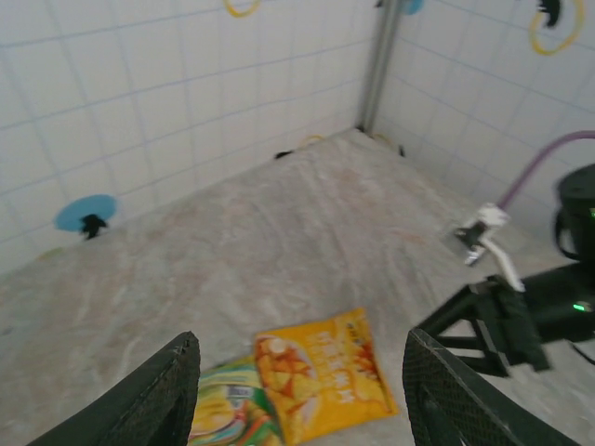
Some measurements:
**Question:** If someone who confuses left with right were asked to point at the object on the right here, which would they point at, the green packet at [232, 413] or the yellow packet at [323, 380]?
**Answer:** the green packet

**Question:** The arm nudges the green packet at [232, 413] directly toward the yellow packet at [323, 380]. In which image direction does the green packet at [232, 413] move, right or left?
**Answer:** right

